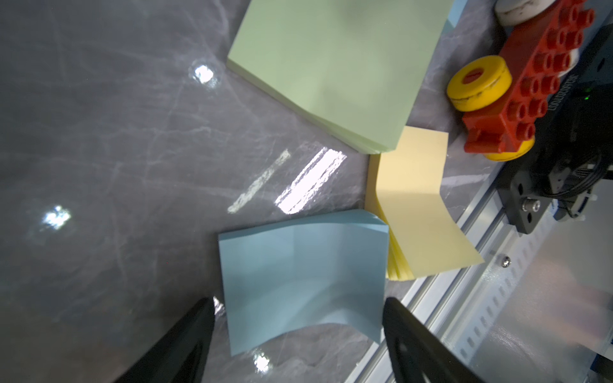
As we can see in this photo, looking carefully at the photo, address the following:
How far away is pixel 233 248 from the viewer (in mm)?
90

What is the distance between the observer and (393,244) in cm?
10.2

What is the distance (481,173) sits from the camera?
6.51 inches

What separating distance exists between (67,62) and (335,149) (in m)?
0.103

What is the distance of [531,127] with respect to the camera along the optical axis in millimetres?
121

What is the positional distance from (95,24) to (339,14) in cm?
8.8

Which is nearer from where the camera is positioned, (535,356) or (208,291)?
(208,291)

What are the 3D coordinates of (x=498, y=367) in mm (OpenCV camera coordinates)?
(215, 181, 230)

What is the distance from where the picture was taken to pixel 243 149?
0.093m

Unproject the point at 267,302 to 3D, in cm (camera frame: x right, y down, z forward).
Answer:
(-1.5, 5.0, 10.1)

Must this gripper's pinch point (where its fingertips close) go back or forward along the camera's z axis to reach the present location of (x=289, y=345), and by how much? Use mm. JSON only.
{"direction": "forward", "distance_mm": 24}

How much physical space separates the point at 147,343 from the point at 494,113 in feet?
0.657

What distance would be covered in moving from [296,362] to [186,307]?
0.071m

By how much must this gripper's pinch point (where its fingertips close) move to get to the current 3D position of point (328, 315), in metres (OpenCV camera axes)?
(0.014, 0.008, 0.010)

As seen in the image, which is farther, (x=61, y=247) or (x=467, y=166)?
(x=467, y=166)

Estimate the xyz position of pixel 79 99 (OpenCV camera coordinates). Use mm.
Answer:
(-73, -28, 71)

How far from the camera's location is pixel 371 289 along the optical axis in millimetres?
96

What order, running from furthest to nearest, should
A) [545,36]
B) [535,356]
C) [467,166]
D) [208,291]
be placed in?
[535,356], [467,166], [545,36], [208,291]

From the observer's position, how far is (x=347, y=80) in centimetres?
9.2

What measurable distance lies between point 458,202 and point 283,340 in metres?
0.151

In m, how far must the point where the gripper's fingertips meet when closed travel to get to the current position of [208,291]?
0.042

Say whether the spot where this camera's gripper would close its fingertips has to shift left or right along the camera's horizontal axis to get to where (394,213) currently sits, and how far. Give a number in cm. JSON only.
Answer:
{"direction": "right", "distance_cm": 4.9}

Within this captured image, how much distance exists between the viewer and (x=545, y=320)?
10.43 inches

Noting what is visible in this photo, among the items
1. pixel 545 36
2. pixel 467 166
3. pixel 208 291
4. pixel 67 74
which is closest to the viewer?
pixel 67 74

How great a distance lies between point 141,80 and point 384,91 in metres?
0.094

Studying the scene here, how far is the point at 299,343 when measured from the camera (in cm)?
12.2
